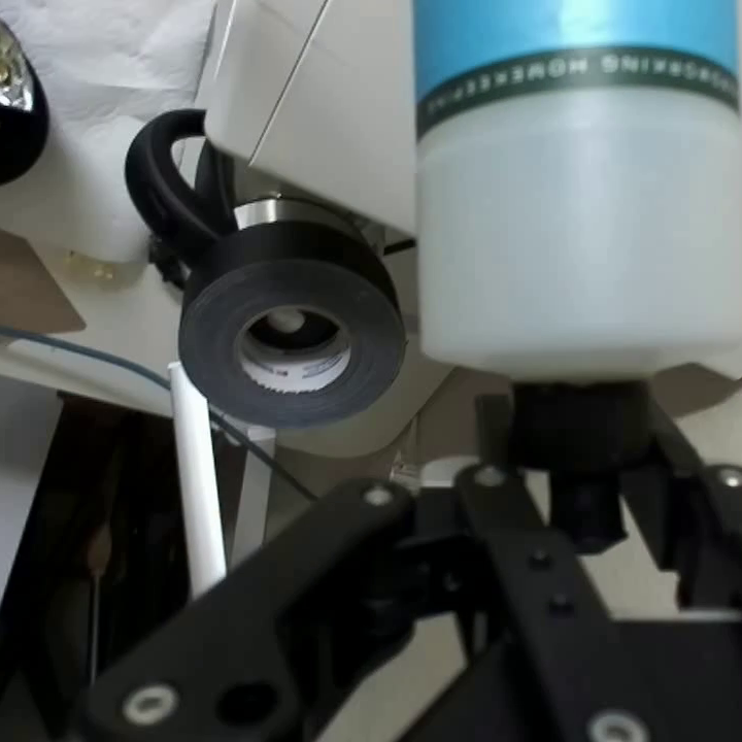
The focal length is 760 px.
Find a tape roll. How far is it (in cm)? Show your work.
Position in the image: (290, 331)
Opposite edges: (180, 325), (403, 325)
Size in the image = 403 - 180 = 223 px
Actual size ~ 14.5 cm
Depth = focal length * actual size / size in the image = 760 * 14.5 / 223 = 49.4 cm
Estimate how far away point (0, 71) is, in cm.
52.9
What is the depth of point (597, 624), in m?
0.088
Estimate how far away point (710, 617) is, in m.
0.099
